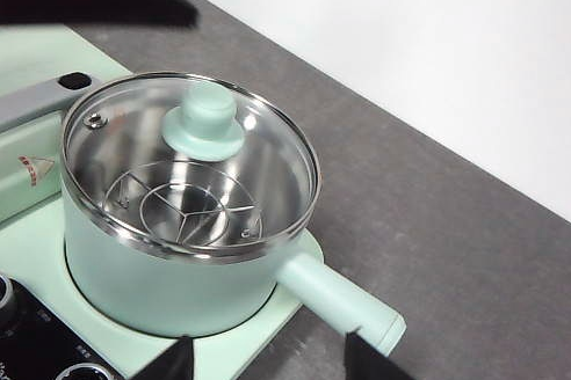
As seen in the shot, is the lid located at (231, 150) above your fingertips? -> Yes
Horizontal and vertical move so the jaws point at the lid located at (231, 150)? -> Left: 22 millimeters and up: 4 millimeters
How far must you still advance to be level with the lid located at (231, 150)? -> 193 millimeters
